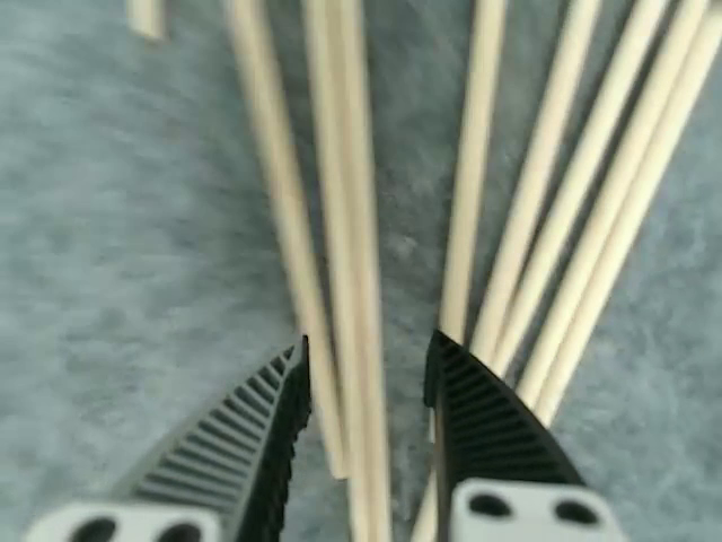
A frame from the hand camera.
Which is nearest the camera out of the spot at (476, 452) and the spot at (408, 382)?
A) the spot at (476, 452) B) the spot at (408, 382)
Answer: A
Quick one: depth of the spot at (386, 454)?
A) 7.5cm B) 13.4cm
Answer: B
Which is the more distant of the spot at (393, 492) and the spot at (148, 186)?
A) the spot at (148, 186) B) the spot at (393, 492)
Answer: B
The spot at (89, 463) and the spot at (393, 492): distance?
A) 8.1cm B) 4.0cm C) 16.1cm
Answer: A
